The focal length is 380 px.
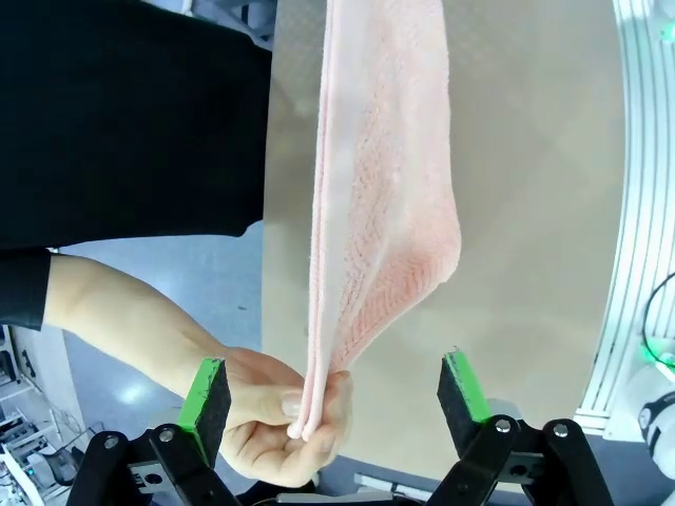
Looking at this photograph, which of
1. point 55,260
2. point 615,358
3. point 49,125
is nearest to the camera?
point 49,125

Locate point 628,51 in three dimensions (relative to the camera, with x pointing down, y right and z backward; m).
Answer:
(-0.401, 0.561, -0.497)

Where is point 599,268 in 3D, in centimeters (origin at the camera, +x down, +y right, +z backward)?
(1.3, 39.6, -48.1)

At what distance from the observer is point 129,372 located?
2.342 meters

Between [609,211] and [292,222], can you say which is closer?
[609,211]

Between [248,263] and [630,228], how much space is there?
158.4cm

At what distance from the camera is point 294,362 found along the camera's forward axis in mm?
717

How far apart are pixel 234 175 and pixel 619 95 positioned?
650 millimetres

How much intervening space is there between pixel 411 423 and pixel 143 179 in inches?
23.53

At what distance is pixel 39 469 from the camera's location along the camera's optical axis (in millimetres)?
2457

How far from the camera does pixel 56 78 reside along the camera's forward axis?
1.059 feet

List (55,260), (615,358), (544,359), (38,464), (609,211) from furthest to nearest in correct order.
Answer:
1. (38,464)
2. (615,358)
3. (544,359)
4. (609,211)
5. (55,260)

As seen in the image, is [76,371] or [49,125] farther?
[76,371]

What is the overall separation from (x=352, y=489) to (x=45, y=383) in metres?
3.452

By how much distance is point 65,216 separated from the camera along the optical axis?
1.308ft

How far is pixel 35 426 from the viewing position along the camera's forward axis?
3182mm

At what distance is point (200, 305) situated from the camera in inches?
78.09

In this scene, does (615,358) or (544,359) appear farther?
(615,358)

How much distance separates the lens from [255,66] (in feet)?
2.069

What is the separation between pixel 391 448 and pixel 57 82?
789 mm

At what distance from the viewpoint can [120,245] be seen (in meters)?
2.205

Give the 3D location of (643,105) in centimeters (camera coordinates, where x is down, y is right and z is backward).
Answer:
(-29.0, 58.0, -50.9)

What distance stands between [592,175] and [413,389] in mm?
456
